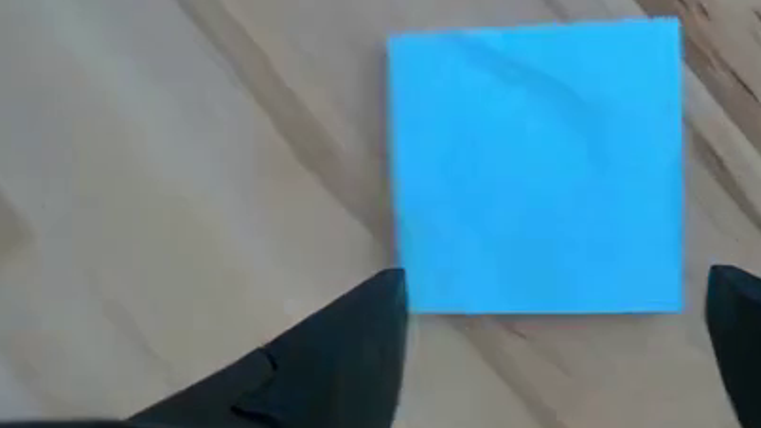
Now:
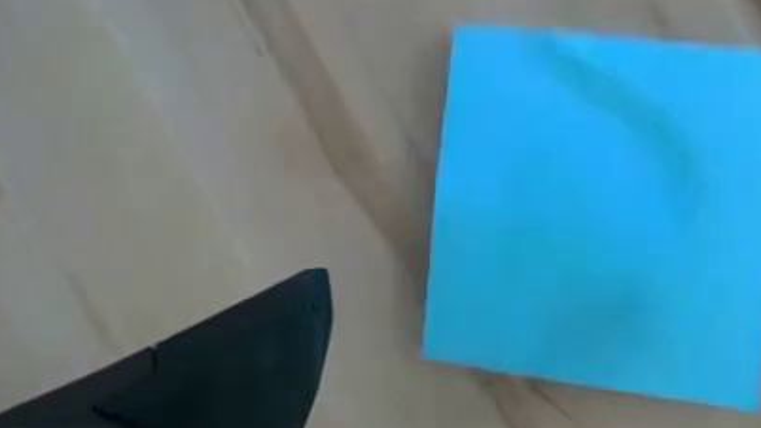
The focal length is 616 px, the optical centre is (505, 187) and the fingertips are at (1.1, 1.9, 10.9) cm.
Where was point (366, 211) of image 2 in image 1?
[338, 198]
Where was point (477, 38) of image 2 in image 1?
[410, 45]
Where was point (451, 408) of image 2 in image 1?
[434, 347]
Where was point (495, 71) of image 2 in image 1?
[426, 68]
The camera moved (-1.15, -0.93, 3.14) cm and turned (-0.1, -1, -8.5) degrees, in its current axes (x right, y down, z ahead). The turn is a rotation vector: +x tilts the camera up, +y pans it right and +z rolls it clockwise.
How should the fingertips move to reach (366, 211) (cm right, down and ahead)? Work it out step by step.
In image 1: (338, 198)
Lens distortion: small
Corrected for the turn = (338, 198) rotated by (0.1, 1, 8.5) degrees = (350, 173)
Shift in y = 173 - 211 = -38 px
Pixels from centre = 173 - 187 = -14 px
Depth = (focal length · move down - pixels from centre · move ahead) / shift = (616 · (-0.93) - (-14) · 3.14) / (-38) = (-572.88 - (-43.96)) / (-38) = -528.92 / (-38) = 13.9 cm
Right of the camera = (x - centre x) · depth / focal length = (366 - 505) · 13.9 / 616 = -3.1 cm
Down from the camera = (y - centre y) · depth / focal length = (211 - 187) · 13.9 / 616 = 0.5 cm
From the fingertips = (right, down, depth) - fingertips = (-3.1, 0.5, 13.9) - (1.1, 1.9, 10.9) = (-4.2, -1.4, 3.0) cm
Between the fingers? no
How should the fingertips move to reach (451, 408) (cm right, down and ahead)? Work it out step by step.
In image 1: (434, 347)
Lens distortion: small
Corrected for the turn = (434, 347) rotated by (0.1, 1, 8.5) degrees = (422, 334)
Shift in y = 334 - 408 = -74 px
Pixels from centre = 334 - 187 = 147 px
Depth = (focal length · move down - pixels from centre · move ahead) / shift = (616 · (-0.93) - 147 · 3.14) / (-74) = (-572.88 - 461.58) / (-74) = -1034.46 / (-74) = 14.0 cm
Right of the camera = (x - centre x) · depth / focal length = (451 - 505) · 14.0 / 616 = -1.2 cm
Down from the camera = (y - centre y) · depth / focal length = (408 - 187) · 14.0 / 616 = 5.0 cm
From the fingertips = (right, down, depth) - fingertips = (-1.2, 5.0, 14.0) - (1.1, 1.9, 10.9) = (-2.3, 3.1, 3.1) cm
Between the fingers? no
